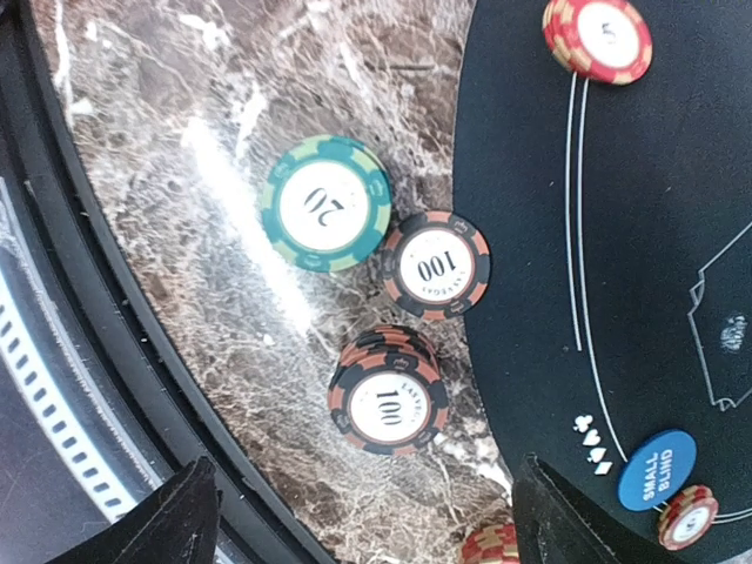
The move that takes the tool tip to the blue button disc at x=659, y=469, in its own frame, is 15 cm to the right, 6 cm down and 3 cm forward.
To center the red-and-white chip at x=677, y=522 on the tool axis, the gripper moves 17 cm to the right and 10 cm down.
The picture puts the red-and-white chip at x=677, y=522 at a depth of 15 cm.
